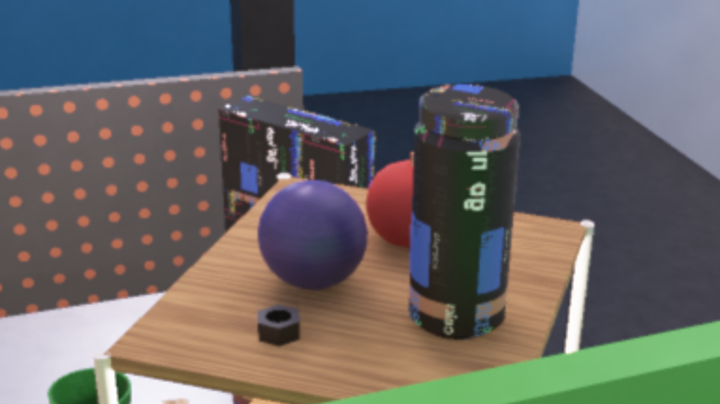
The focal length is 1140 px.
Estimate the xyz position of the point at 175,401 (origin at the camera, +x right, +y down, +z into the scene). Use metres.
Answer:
(-0.198, 0.215, 1.240)

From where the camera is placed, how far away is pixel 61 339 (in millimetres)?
1384

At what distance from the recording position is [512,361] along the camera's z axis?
696 millimetres

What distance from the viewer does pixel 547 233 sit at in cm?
86.1

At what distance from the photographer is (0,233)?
1.74 m

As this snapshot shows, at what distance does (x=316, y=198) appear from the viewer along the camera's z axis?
74.4 centimetres

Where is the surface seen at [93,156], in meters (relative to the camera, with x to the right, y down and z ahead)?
(-0.388, -0.064, 1.735)

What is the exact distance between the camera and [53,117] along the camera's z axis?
1693 millimetres

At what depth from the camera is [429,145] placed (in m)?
0.67

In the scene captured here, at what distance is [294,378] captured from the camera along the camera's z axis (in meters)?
0.68

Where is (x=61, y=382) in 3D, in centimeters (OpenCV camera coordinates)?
(-28.9, 17.6, 113.0)

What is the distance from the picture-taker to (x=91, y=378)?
1.15 m
